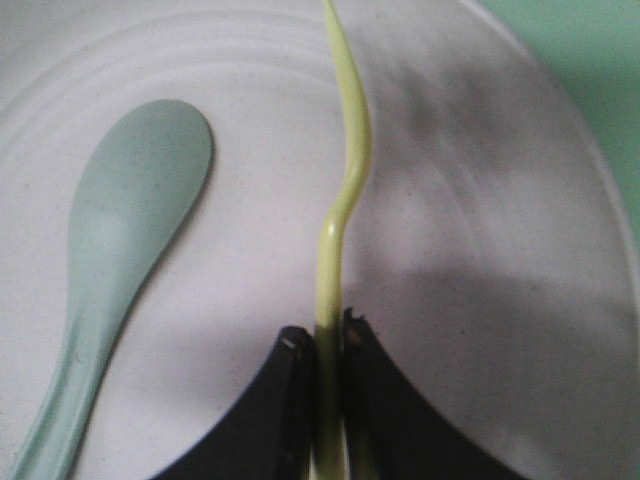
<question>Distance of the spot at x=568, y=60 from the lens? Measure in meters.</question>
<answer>Close to 0.156 m.</answer>
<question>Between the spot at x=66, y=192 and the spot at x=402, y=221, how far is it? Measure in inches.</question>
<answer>I'd say 4.3 in.</answer>
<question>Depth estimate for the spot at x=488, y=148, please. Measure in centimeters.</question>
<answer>The depth is 14.6 cm.</answer>
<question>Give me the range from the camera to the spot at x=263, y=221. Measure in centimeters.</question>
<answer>Roughly 15.9 cm.</answer>
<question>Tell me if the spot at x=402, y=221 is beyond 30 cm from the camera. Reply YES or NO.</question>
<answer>NO</answer>
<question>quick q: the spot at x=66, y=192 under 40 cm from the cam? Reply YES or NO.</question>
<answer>YES</answer>
